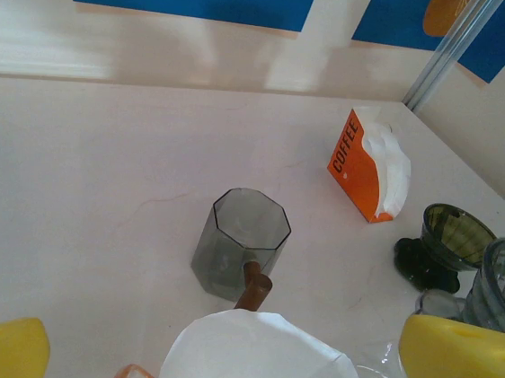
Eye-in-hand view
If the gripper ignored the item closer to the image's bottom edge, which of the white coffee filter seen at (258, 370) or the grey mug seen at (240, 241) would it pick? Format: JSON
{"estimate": "the grey mug"}
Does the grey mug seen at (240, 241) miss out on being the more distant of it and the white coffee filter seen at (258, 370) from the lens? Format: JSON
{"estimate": "no"}
